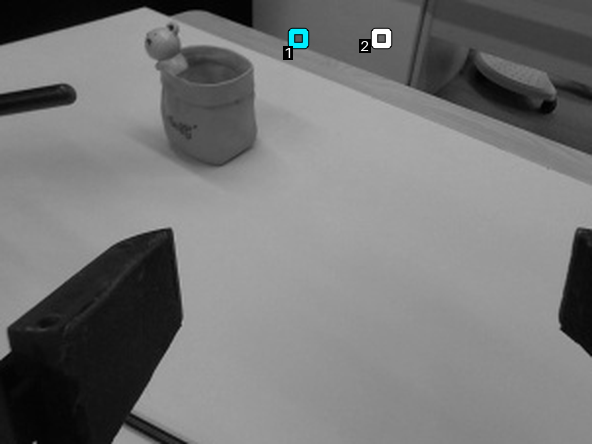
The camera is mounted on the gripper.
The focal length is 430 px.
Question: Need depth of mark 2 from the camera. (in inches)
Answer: ~58.9 inches.

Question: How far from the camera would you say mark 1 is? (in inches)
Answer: ~65.8 inches.

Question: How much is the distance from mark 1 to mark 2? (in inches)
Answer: ~13.9 inches.

